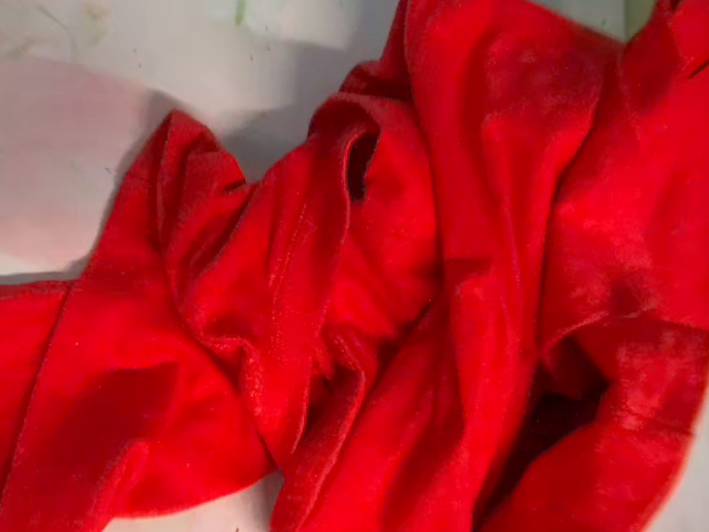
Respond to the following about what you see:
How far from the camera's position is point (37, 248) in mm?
216

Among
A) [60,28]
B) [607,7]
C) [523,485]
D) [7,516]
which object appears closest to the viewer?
[7,516]

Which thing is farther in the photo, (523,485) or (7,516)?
(523,485)

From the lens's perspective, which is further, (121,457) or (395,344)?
(395,344)

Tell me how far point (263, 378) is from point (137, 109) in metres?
0.11

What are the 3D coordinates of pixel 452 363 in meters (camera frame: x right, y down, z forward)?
(0.031, 0.032, 0.240)

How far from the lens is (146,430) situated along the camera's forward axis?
21.4 centimetres

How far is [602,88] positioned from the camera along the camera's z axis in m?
0.26

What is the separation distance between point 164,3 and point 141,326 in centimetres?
12.3

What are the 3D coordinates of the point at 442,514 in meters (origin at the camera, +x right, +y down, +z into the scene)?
(0.026, 0.076, 0.228)

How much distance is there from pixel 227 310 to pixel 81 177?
72 mm

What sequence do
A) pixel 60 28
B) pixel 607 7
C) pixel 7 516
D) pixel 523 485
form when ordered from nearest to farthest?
1. pixel 7 516
2. pixel 60 28
3. pixel 523 485
4. pixel 607 7

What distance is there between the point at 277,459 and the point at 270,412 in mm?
19

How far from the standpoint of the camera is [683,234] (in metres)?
0.26

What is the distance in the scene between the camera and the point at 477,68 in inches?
9.55

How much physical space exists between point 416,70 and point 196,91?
8.6cm

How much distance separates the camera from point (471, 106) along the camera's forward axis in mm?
242

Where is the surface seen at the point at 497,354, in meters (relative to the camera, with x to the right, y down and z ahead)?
(0.045, 0.028, 0.236)

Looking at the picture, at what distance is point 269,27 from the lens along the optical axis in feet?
0.90

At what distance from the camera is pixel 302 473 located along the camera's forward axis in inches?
9.01

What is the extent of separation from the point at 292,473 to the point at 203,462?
0.104 ft

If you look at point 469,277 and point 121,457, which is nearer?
point 121,457

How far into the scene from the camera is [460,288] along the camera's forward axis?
236mm
